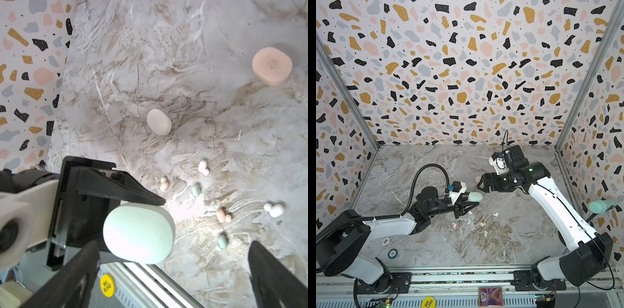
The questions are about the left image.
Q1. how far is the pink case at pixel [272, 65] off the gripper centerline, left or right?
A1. Right 15.3 centimeters

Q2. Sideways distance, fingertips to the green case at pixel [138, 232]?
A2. Left 2.6 centimeters

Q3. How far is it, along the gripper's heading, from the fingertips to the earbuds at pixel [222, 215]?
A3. 16.3 centimeters

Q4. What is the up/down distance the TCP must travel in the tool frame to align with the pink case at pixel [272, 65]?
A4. Up 8.1 centimeters

